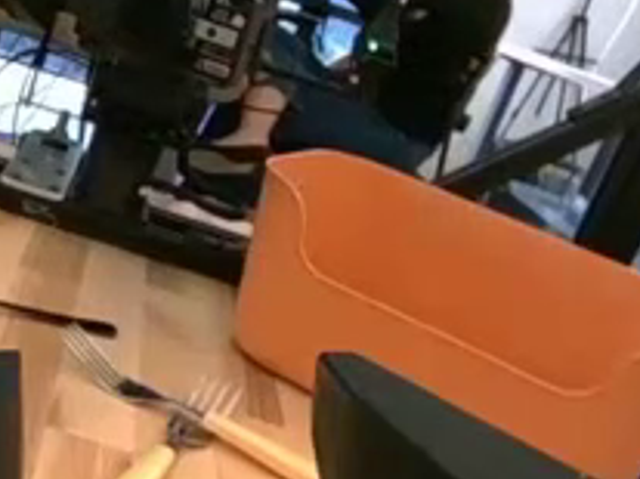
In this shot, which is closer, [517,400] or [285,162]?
[517,400]

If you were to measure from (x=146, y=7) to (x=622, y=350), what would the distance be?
1.262ft

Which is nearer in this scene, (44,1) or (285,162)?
(44,1)

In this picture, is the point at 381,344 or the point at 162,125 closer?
the point at 381,344

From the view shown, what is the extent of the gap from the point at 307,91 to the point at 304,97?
1.8cm

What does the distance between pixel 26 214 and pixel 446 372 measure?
12.69 inches

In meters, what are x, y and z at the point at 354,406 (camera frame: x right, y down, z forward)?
(0.003, 0.015, 0.096)

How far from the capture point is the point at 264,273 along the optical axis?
0.61m

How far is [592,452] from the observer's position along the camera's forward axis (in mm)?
581

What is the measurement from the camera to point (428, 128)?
249.3cm

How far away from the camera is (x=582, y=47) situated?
450.9 centimetres

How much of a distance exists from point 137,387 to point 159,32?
0.645 ft

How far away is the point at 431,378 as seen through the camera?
1.933ft

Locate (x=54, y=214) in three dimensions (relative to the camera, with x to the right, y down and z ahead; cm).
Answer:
(-19.6, -1.8, 71.9)

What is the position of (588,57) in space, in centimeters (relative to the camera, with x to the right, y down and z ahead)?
(106.9, -75.9, 451.4)

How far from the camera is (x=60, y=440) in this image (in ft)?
1.47

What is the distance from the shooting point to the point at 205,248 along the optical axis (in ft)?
2.46

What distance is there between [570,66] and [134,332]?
13.207 ft

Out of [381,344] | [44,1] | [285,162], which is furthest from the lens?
[285,162]

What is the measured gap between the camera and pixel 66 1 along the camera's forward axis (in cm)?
55.3

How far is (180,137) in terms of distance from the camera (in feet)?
2.46

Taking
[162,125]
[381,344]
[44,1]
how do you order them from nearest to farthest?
[44,1] < [381,344] < [162,125]

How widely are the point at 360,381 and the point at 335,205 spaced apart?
64.4 centimetres
